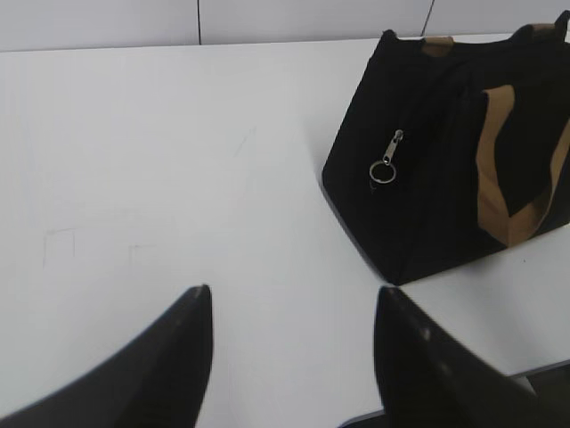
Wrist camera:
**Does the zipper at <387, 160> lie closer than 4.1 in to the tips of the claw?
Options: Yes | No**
No

